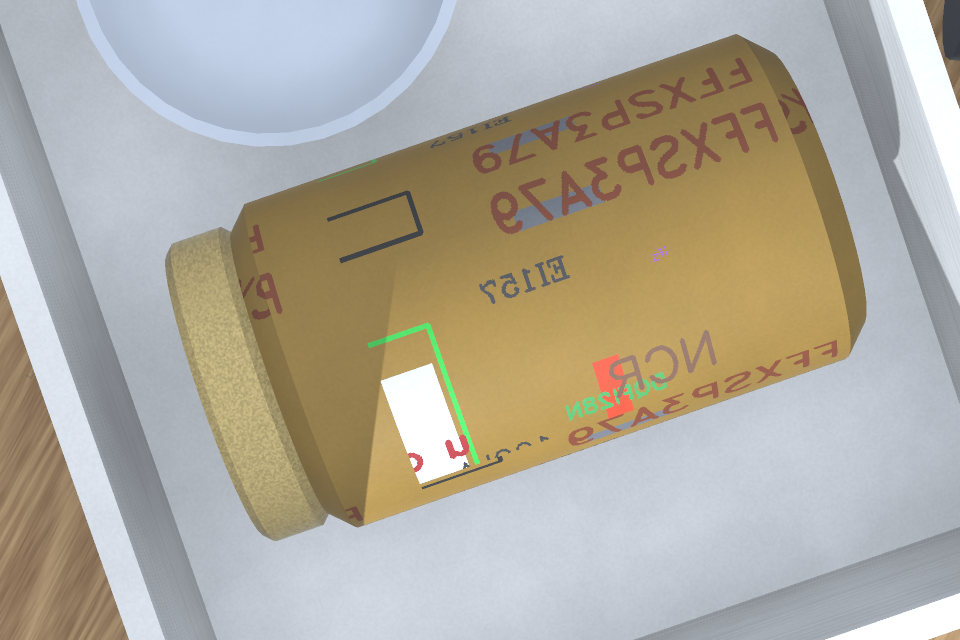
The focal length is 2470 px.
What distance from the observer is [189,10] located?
57.8 centimetres

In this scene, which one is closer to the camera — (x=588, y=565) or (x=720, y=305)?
(x=720, y=305)

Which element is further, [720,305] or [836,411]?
[836,411]

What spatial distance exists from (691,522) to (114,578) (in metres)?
0.147

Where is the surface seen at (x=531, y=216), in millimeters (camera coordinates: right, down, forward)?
(11, -22, 512)

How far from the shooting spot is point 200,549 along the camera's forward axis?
58.7 centimetres

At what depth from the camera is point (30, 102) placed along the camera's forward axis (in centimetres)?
58.3

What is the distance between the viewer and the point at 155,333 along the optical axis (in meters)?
0.585

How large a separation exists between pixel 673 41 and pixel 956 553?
0.137 m

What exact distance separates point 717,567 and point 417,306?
0.122 meters

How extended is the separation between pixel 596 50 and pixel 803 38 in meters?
0.049

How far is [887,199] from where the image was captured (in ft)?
1.923

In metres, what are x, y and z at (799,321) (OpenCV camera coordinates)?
(0.067, 0.000, 0.520)

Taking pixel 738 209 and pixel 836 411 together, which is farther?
pixel 836 411

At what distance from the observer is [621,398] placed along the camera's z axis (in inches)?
20.60

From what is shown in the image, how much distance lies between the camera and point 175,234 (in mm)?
584

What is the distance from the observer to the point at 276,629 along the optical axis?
588mm

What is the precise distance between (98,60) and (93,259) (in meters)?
0.047

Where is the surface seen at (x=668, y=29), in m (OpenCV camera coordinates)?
(0.045, -0.069, 0.584)

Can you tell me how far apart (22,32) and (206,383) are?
0.387ft

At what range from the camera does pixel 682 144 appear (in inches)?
20.24
